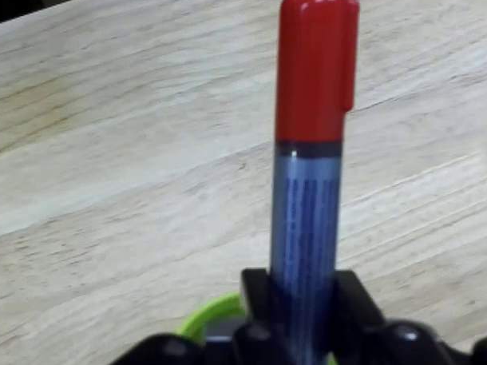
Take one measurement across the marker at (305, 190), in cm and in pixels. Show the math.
Physical span ~ 1.7 cm
Opposite edges: (273, 188), (338, 192)
Span in pixels = sqrt((338 - 273)**2 + (192 - 188)**2) = 65 px
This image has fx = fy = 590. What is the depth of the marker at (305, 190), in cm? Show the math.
Depth = focal length * physical span / span in pixels = 590 * 1.7 / 65 = 15.4 cm
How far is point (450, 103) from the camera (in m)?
0.372
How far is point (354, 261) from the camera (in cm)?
34.8
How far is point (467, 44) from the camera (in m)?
0.381
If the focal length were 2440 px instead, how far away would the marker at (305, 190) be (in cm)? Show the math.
Depth = focal length * physical span / span in pixels = 2440 * 1.7 / 65 = 63.8 cm
